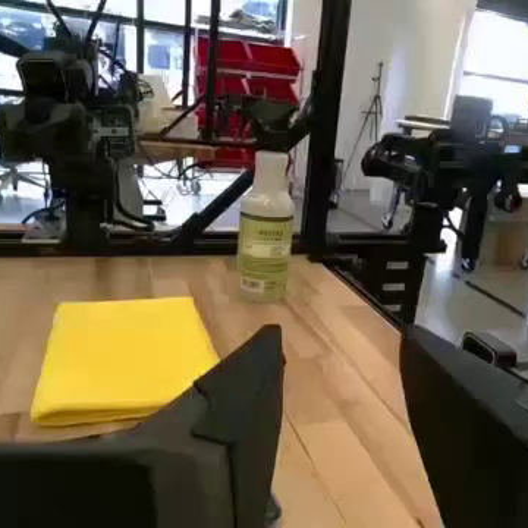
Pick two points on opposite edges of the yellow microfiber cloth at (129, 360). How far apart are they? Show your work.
Real size ≈ 15.2 cm
Opposite edges: (42, 364), (216, 357)
Size in pixels = √((216 − 42)² + (364 − 357)²) = 174 px
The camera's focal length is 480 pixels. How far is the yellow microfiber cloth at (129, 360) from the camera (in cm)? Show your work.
Distance from the camera = focal length × real size / size in pixels = 480 × 15.2 / 174 = 41.9 cm
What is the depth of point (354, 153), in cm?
426.2
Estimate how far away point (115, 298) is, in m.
0.587
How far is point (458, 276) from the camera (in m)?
2.966
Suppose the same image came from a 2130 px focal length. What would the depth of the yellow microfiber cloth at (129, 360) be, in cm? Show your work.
Distance from the camera = focal length × real size / size in pixels = 2130 × 15.2 / 174 = 186.1 cm
